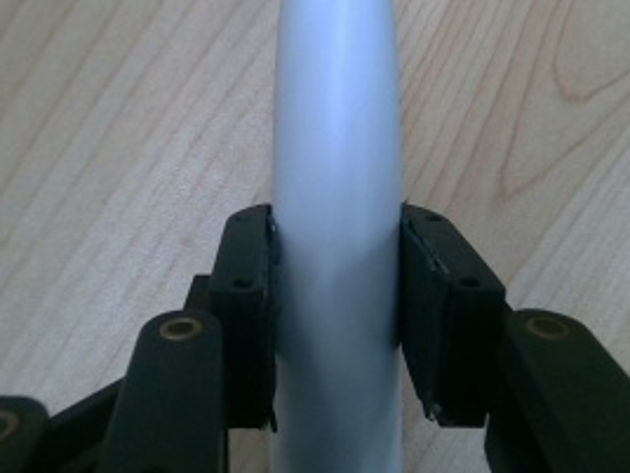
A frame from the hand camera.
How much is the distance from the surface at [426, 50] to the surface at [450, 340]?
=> 0.072 m
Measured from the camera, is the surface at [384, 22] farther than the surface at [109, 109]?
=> no
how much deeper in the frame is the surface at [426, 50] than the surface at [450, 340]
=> 0.042 m
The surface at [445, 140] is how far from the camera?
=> 0.119 m
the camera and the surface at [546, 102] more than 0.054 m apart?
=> yes
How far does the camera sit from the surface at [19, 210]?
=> 0.112 m
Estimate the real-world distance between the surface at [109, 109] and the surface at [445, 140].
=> 0.078 m
